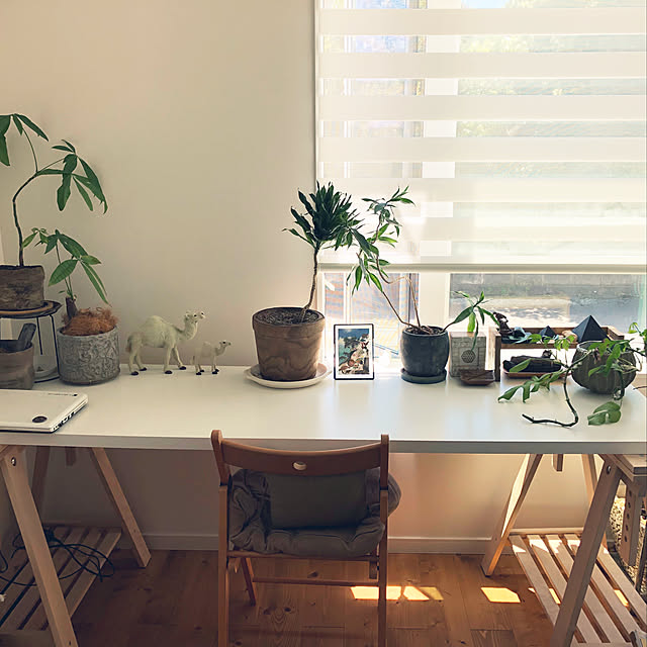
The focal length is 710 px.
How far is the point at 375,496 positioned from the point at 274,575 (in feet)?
2.13

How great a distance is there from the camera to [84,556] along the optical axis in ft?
6.89

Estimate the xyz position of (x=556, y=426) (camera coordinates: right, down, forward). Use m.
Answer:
(0.54, 0.24, 1.63)

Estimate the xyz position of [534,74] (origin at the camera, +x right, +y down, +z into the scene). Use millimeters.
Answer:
(561, -664, 1884)

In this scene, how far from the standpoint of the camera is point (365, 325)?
2002mm

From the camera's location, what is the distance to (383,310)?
83.6 inches

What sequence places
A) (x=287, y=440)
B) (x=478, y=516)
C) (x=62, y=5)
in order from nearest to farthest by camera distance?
(x=287, y=440) < (x=62, y=5) < (x=478, y=516)

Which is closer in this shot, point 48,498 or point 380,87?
point 380,87

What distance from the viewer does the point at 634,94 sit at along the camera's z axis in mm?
1903

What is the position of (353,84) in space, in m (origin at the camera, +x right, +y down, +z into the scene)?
(0.08, -0.66, 1.95)

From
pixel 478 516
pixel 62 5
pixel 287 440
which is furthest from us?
pixel 478 516

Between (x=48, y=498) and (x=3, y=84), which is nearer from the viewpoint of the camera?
(x=3, y=84)

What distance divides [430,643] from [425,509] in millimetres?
432

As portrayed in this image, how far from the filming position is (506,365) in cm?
196

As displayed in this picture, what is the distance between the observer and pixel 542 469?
220 cm

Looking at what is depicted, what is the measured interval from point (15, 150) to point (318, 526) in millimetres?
1338

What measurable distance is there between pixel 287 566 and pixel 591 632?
0.91 meters

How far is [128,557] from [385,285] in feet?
3.92

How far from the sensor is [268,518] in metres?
1.66

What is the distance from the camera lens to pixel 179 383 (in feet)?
6.28

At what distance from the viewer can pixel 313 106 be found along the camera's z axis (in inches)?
75.8

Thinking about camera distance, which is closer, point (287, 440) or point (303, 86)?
point (287, 440)

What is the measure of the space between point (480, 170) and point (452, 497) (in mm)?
1006
